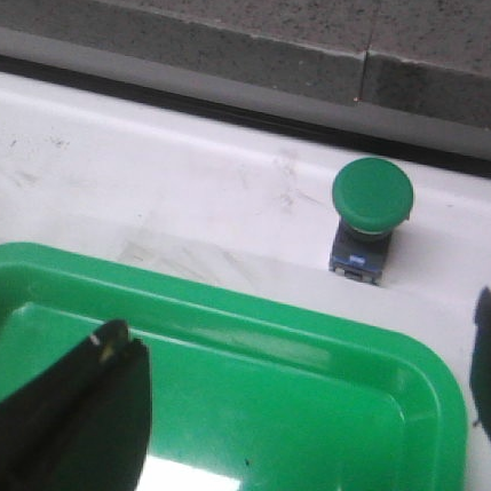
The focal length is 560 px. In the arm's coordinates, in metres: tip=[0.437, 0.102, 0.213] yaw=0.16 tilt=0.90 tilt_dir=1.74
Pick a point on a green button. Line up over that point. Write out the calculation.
Green button: at (372, 213)
Going straight down, the gripper lands at: (313, 465)
Gap right in the image ≈ 0.029 m
Gap up in the image ≈ 0.095 m
Image right, in the arm's axes = (cos(yaw), sin(yaw)) = (cos(0.16), sin(0.16)) = (0.987, 0.159)
Image up, in the arm's axes = (-sin(yaw), cos(yaw)) = (-0.159, 0.987)
Move = gap right × image right + gap up × image up = 0.029 × (0.987, 0.159) + 0.095 × (-0.159, 0.987) = (0.014, 0.098) m
Goal = tip + move = (0.437, 0.102) + (0.014, 0.098) = (0.451, 0.200) m
Distance to move = √(0.014² + 0.098²) = 0.099 m
Lined up already (within 0.02 m)? 0.099 ≥ 0.02, so no
